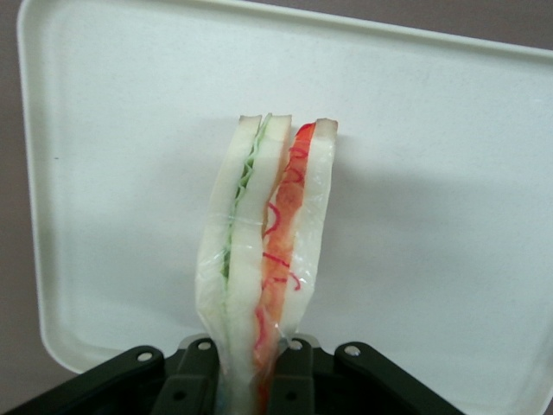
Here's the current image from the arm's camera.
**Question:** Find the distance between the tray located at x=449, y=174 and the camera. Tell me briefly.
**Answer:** About 208 mm.

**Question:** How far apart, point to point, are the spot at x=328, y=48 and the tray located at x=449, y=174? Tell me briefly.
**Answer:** They're about 106 mm apart.

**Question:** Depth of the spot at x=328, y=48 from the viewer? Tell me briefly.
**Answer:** Somewhere near 190 mm.

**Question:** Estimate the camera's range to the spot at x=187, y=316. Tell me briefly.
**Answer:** 247 mm from the camera.

